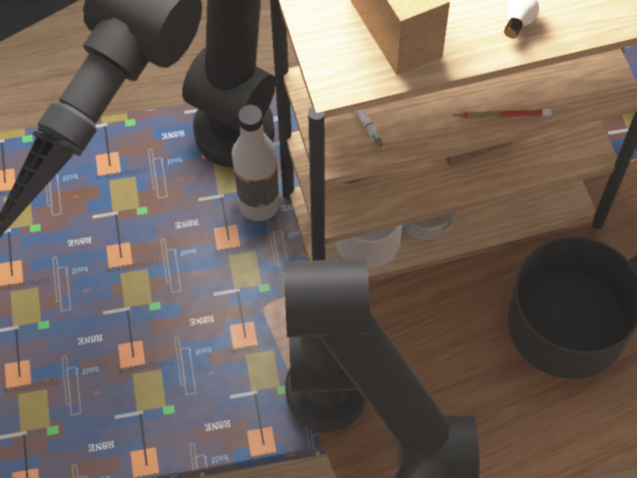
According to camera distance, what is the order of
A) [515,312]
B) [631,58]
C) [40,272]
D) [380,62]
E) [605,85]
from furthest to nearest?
[631,58] → [40,272] → [515,312] → [605,85] → [380,62]

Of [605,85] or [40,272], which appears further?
[40,272]

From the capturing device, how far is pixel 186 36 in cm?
139.9

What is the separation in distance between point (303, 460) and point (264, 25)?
1039mm

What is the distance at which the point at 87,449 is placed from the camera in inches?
63.58

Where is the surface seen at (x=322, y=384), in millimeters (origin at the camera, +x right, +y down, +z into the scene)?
(5, 179, 1508)

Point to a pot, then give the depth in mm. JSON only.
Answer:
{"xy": [573, 307], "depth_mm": 1701}

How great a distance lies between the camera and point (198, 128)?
1.806m

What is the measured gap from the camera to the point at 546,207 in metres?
1.763

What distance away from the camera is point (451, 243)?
1.737 metres

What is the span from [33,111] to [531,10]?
5.344 ft

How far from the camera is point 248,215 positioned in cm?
176.6

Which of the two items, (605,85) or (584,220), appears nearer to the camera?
(605,85)

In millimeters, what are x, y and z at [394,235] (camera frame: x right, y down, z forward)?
(103, -5, 1664)

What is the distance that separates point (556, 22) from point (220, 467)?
710 millimetres

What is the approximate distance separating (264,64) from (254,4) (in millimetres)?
1198

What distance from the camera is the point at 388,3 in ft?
4.153

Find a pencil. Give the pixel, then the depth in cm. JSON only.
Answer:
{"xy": [504, 114], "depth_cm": 147.9}

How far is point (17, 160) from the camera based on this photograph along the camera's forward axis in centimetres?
182.4
